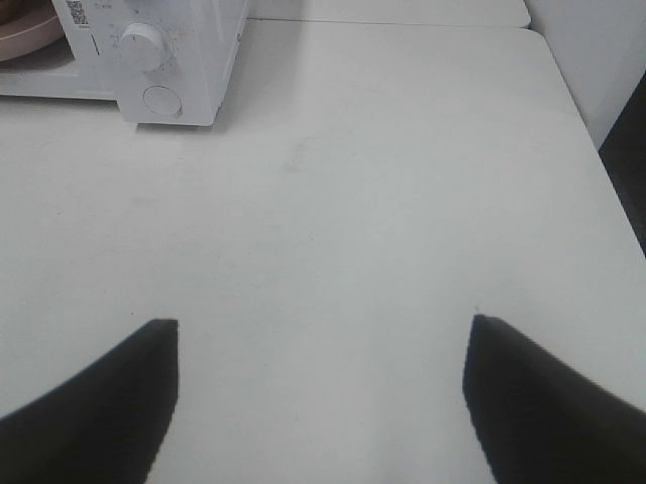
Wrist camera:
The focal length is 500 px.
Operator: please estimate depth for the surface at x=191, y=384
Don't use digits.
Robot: thirty-six centimetres
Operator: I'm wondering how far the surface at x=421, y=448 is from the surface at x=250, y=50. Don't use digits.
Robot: fifty centimetres
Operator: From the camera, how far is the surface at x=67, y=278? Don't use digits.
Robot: forty-one centimetres
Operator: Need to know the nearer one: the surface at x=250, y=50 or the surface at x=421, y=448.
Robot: the surface at x=421, y=448
